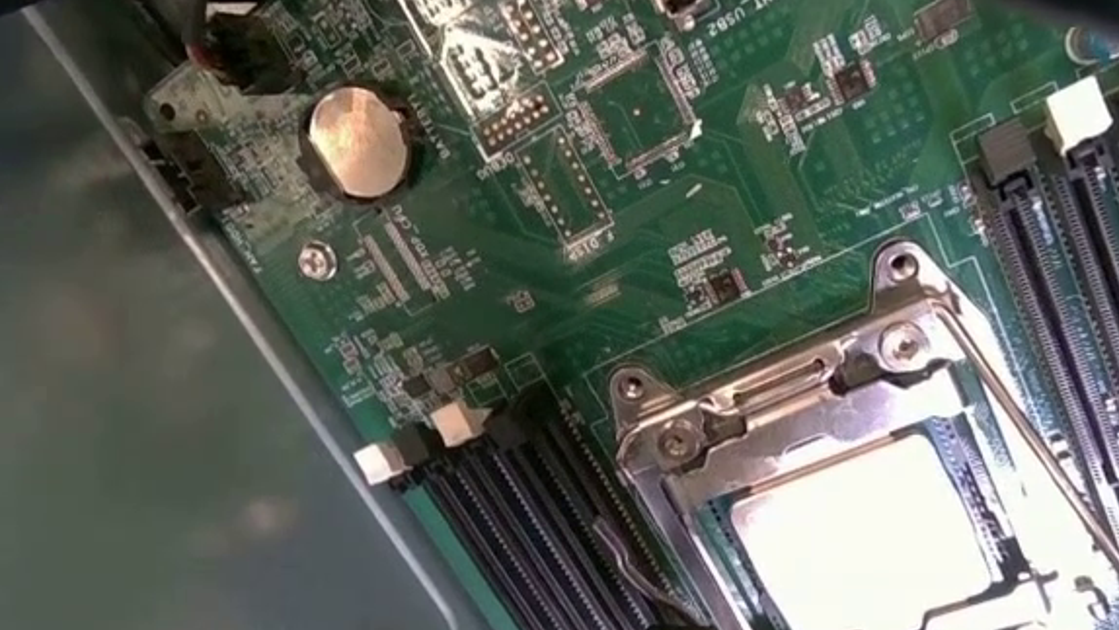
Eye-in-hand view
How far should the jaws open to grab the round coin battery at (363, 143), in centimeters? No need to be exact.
Somewhere near 2 centimeters.

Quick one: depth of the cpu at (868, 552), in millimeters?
Maybe 154 millimeters.

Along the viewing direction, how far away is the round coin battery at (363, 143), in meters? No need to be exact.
I'd say 0.14 meters.

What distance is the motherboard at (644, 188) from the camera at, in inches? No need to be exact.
It's about 6 inches away.

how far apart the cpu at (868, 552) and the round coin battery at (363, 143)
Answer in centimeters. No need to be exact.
13 centimeters

